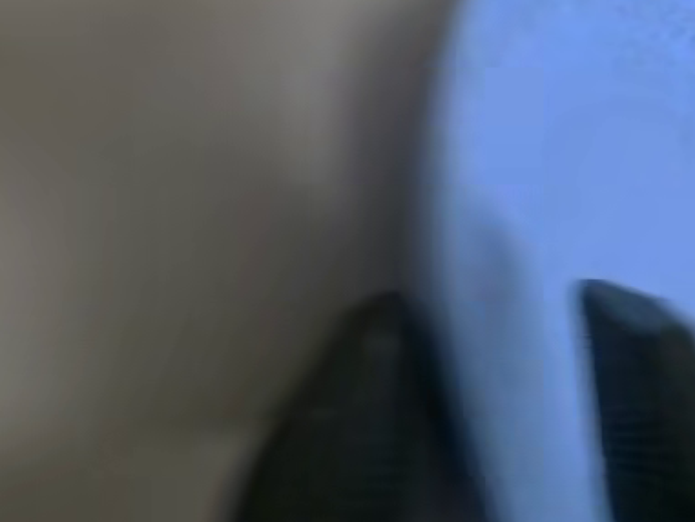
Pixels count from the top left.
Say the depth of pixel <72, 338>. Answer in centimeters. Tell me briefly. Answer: Roughly 8.9 centimeters from the viewpoint.
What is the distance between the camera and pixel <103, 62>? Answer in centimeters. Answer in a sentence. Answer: It's about 10.0 centimeters away.
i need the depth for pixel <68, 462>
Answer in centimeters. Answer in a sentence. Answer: Pixel <68, 462> sits about 8.5 centimeters away.
